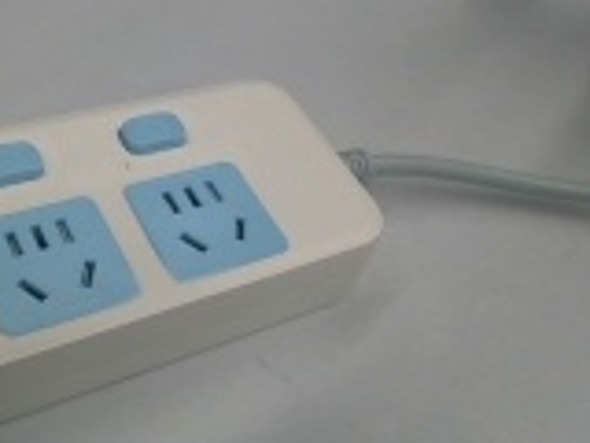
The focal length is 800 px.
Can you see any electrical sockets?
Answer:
Yes, you can see some.
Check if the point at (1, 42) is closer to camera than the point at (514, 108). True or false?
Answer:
True
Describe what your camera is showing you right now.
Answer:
A white power strip with light blue socket panels and matching blue switches extends in from the left. A greyish cord comes out of its right end and runs off toward the right edge. Everything rests on a plain, pale grey surface, and the picture is a bit blurry.
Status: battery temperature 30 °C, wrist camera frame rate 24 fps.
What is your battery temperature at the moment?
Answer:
30 °C
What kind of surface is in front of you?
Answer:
A plain, light grey surface
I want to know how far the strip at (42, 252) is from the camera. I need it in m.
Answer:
About 0.188m.
